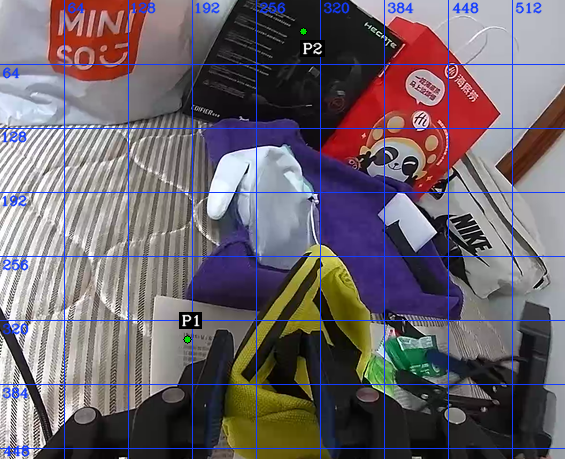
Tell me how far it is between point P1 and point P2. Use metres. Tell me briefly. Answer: My estimate is 0.344 meters.
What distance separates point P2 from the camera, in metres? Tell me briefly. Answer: It's roughly 0.296 meters from the lens.
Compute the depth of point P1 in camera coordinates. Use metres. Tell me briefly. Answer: Depth: 0.177 meters.
